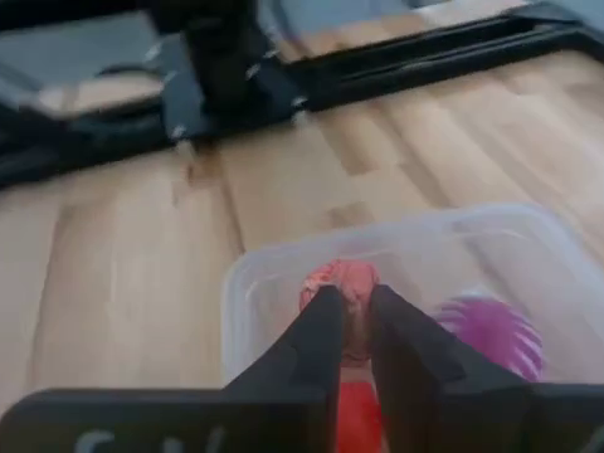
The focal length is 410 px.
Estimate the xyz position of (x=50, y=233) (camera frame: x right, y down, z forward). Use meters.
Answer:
(-0.193, 0.005, 0.320)

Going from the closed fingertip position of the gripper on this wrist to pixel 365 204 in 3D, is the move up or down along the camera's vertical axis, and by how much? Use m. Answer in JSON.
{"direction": "up", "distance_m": 0.036}

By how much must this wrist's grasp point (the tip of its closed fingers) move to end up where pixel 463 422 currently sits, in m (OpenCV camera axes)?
(0.006, 0.006, -0.057)

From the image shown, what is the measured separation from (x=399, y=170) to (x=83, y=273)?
0.244 metres

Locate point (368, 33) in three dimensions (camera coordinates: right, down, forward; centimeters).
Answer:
(8.3, -24.1, 50.5)

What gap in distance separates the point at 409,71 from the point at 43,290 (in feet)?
1.201

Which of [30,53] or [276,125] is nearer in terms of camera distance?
[276,125]

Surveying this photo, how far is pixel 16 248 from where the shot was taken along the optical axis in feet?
1.028

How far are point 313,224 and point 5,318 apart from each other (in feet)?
0.692

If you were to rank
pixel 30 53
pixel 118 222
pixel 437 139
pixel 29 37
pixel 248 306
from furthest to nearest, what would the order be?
pixel 29 37 > pixel 30 53 > pixel 437 139 > pixel 118 222 > pixel 248 306

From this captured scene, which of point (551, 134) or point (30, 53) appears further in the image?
point (30, 53)

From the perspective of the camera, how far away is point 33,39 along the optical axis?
25.11 inches

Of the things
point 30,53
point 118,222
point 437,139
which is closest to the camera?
point 118,222

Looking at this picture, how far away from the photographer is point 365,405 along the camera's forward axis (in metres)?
0.166

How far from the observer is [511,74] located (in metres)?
0.402

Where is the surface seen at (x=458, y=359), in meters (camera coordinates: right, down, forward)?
(0.026, 0.022, 0.065)

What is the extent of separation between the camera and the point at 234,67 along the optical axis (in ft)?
1.150

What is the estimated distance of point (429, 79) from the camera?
40.8cm

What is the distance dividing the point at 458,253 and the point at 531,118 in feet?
0.579

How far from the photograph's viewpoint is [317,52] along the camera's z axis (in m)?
0.473

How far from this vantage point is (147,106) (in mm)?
399

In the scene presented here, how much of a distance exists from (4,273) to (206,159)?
172 millimetres

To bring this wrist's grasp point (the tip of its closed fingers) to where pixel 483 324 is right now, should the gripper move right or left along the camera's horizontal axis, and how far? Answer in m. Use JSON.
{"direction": "right", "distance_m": 0.065}

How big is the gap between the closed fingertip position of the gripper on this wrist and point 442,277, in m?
0.158

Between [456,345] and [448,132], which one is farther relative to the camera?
[448,132]

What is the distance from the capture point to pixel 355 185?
31.6 centimetres

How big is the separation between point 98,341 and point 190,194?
131mm
